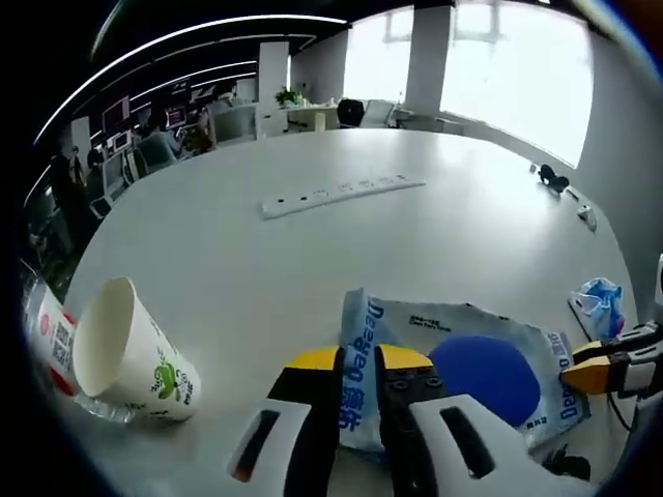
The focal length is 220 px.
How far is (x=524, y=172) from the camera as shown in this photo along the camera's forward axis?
0.70m

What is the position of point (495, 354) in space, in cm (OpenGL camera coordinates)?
(10.6, -7.3, -12.4)

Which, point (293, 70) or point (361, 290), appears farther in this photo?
point (293, 70)

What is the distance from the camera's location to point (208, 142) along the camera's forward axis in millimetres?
1380

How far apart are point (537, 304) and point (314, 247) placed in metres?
0.26

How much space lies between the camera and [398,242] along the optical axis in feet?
0.79

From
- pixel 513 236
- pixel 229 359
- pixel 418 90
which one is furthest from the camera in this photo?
pixel 418 90

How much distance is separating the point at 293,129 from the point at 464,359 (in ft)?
16.29

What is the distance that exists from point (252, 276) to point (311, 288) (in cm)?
5.9

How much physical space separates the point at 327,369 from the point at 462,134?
265.7 cm

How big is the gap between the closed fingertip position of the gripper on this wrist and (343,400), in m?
0.04

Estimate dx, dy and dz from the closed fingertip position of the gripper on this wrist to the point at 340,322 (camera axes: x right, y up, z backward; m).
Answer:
(-0.006, -0.001, -0.037)

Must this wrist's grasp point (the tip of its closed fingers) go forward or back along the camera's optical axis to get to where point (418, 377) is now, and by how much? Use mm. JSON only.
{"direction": "back", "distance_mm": 52}

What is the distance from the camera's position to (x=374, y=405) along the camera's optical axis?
11.1cm

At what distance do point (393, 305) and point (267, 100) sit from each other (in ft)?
18.66

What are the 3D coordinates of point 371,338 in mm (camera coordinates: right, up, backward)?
(13, -55, -138)

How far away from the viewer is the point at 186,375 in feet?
0.30

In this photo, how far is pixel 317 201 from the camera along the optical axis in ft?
0.99

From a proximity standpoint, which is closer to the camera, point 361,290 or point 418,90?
point 361,290

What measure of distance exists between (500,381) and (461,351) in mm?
40

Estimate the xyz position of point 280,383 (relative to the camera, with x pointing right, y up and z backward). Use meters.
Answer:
(-0.028, -0.049, -0.070)

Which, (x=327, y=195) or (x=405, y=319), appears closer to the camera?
(x=405, y=319)

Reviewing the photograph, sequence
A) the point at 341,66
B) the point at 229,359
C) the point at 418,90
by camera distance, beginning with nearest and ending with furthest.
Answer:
the point at 229,359, the point at 418,90, the point at 341,66

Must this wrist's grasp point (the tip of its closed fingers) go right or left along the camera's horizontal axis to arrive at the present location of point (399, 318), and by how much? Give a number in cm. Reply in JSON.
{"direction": "right", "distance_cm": 3.7}

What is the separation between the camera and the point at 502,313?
0.17m

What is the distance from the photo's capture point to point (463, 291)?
0.19 meters

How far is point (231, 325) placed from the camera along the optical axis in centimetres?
14.9
